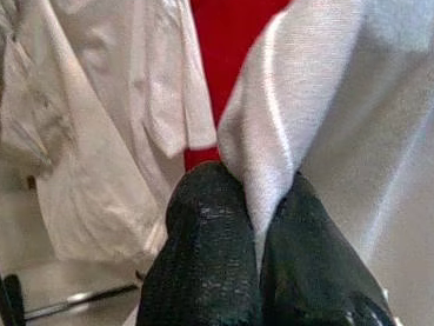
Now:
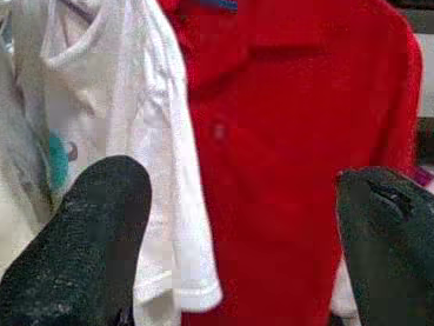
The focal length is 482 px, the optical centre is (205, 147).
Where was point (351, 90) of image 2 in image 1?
[276, 3]
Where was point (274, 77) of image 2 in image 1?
[225, 3]
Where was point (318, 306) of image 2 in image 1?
hidden
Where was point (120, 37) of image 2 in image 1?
out of view
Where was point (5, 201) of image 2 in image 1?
[79, 93]
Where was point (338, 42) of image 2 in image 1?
out of view
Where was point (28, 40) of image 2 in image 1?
out of view
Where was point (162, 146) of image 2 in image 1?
[169, 50]
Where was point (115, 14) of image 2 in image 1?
out of view
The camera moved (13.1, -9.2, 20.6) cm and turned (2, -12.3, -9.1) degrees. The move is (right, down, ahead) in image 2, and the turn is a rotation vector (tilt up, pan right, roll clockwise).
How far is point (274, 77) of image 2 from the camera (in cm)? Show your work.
In image 1: (225, 3)
Lens distortion: small
Corrected for the turn = (225, 3) rotated by (-2, 12.3, 9.1) degrees = (352, 30)
Disparity in x = 352 - 274 = 78 px
Pixels from centre = 352 - 205 = 147 px
Depth = (focal length * move right - pixels from centre * move ahead) / disparity = (482 * 13.1 - 147 * 20.6) / 78 = (6314.2 - 3028.2) / 78 = 3286 / 78 = 42.1 cm
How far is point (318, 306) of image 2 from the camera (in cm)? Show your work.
In image 1: hidden, so can't triangulate
Estimated depth ≈ 48.5 cm
